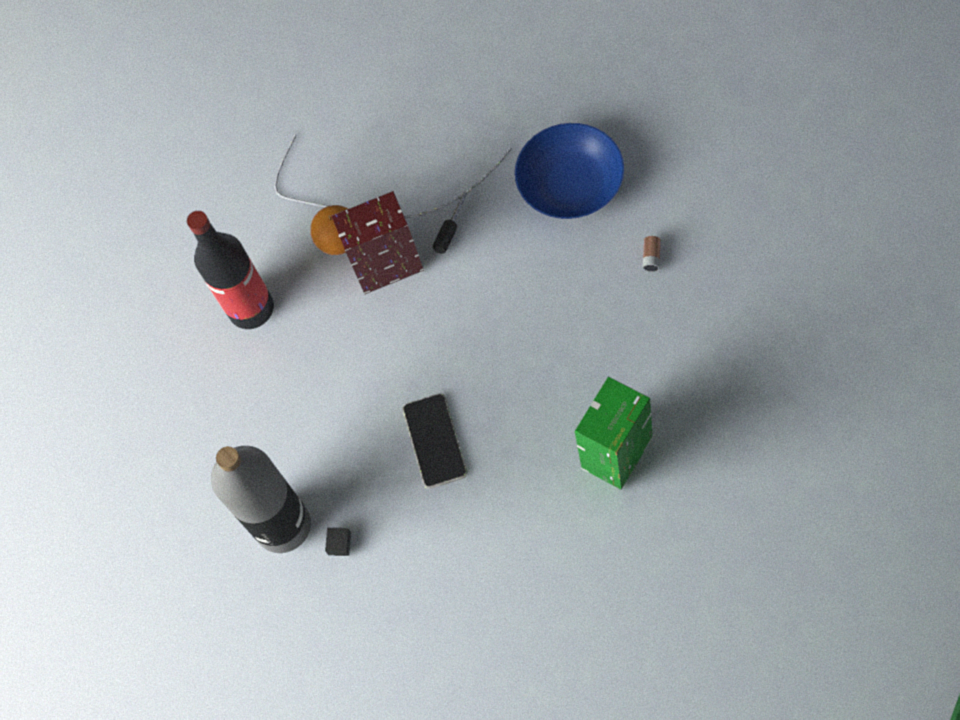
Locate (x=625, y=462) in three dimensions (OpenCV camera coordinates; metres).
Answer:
(0.208, 0.146, 2.254)

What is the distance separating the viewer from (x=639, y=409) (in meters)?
2.192

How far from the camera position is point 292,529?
2287 mm

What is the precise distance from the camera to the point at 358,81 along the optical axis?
8.701ft

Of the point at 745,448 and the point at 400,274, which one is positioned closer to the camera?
the point at 745,448

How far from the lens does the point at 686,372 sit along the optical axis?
238.1 centimetres

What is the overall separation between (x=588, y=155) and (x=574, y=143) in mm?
30

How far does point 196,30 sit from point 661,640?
4.329ft

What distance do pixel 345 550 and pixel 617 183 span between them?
712mm

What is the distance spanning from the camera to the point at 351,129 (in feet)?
8.587

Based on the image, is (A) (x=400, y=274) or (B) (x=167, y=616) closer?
(B) (x=167, y=616)

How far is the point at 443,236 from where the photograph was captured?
2492mm

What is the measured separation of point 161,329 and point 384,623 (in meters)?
0.611

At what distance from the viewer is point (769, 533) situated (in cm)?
227.0

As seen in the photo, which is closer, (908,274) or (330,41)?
(908,274)

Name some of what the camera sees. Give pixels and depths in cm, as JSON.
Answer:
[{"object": "bowl", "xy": [569, 170], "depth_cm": 253.3}]

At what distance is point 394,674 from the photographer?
88.88 inches

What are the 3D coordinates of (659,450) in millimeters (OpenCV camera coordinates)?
(266, 134, 2338)
